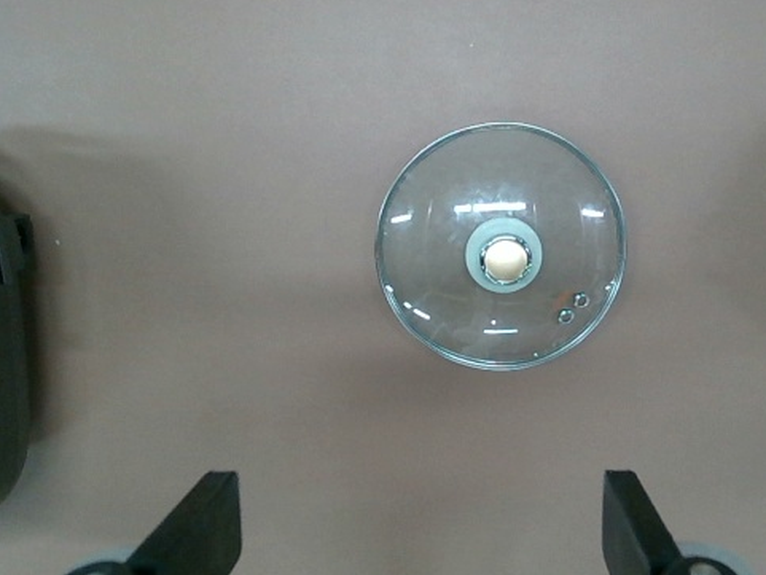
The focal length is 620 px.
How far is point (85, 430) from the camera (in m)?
0.62
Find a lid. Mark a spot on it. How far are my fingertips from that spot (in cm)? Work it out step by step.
Where the fingertips would meet: pixel (423, 484), depth ≈ 16.4 cm
Lid: pixel (500, 239), depth ≈ 54.7 cm
Forward = object depth - fingertip depth = 54.7 - 16.4 = 38.3 cm
Right of the fingertips ≈ 4.5 cm
Down from the fingertips ≈ -7.2 cm
Straight-line distance = √(forward² + right² + down²) = √(38.3² + 4.5² + (-7.2)²) = 39.2 cm
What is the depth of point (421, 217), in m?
0.59
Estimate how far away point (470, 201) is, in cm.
58.3
